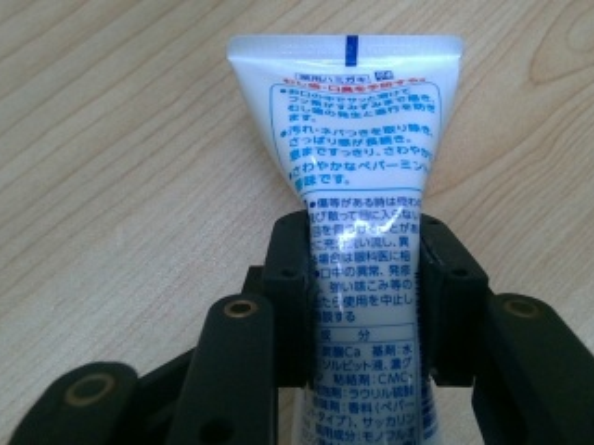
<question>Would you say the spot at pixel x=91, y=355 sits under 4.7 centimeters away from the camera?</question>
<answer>no</answer>
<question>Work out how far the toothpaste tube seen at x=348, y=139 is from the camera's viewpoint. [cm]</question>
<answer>8.9 centimeters</answer>
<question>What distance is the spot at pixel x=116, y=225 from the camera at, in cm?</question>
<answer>12.3 centimeters</answer>
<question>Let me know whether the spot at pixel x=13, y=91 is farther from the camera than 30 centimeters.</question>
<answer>no</answer>
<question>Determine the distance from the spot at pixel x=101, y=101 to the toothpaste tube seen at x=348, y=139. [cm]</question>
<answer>8.6 centimeters</answer>
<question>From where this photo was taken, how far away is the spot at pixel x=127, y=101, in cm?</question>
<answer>12.9 centimeters</answer>
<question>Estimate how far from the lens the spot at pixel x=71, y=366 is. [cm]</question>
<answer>11.6 centimeters</answer>
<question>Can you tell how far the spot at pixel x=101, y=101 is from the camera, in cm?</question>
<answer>12.9 centimeters</answer>
